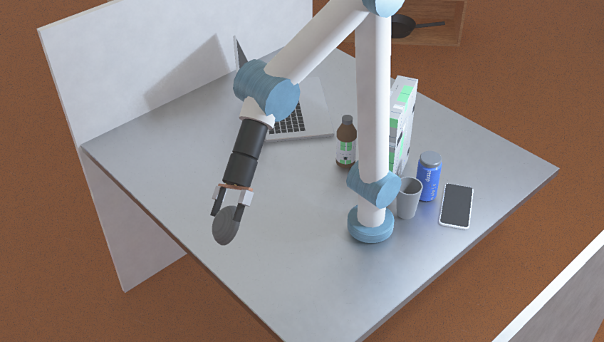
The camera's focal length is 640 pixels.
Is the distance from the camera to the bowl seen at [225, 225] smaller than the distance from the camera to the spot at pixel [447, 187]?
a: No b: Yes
b
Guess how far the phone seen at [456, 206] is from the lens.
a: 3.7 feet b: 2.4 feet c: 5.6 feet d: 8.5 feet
c
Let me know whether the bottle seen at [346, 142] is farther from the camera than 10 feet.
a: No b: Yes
a
